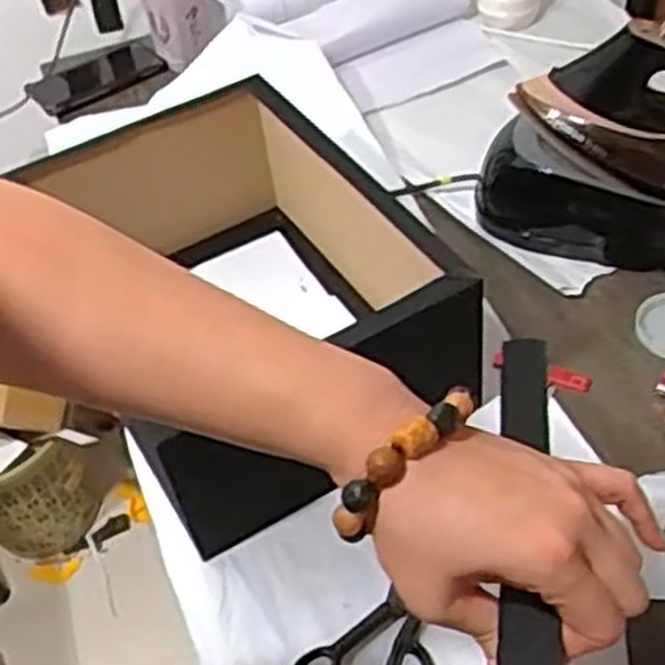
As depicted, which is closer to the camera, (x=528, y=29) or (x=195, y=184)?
(x=195, y=184)

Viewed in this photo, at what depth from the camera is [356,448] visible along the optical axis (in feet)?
1.223

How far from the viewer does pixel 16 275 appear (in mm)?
380

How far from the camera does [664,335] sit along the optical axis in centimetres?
83.2

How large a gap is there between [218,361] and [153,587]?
1.308 metres

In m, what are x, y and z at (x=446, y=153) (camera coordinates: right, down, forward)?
(0.123, -0.194, 1.024)

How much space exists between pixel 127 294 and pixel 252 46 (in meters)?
0.810

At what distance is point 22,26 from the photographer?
1.292m

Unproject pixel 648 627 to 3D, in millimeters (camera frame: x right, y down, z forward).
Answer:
(211, 197, 619)

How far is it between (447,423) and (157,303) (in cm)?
12.8

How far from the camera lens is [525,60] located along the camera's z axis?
1.148 meters

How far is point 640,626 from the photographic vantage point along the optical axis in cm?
62.0

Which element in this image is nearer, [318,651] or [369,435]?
[369,435]

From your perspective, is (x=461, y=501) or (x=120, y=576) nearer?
(x=461, y=501)

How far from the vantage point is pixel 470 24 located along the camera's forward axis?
122.3cm

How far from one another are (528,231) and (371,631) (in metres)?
0.446

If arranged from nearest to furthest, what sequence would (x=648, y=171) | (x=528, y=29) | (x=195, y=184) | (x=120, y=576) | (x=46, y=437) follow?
(x=648, y=171), (x=195, y=184), (x=528, y=29), (x=46, y=437), (x=120, y=576)

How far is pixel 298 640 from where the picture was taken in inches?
26.34

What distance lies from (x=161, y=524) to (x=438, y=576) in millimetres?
427

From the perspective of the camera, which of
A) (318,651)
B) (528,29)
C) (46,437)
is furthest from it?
(46,437)

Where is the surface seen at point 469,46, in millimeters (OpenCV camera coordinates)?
(172, -358, 1185)

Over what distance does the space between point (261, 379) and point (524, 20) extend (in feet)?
3.140

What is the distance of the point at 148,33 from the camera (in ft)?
4.197
